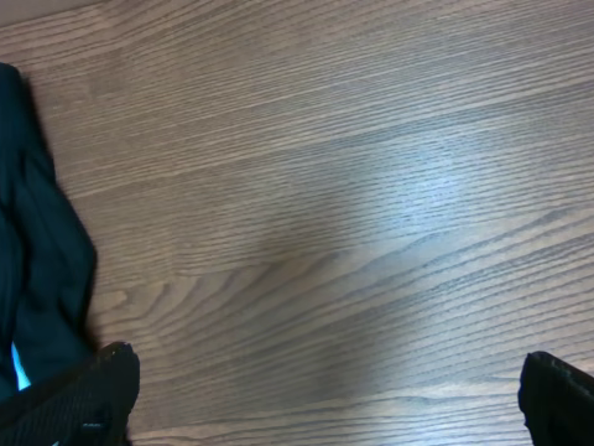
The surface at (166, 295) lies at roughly 355 mm from the camera.
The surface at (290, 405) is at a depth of 333 mm.
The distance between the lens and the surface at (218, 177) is 349 mm.
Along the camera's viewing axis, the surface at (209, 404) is 345 mm out.
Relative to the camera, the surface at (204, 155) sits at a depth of 352 mm.
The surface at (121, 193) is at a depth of 364 mm.
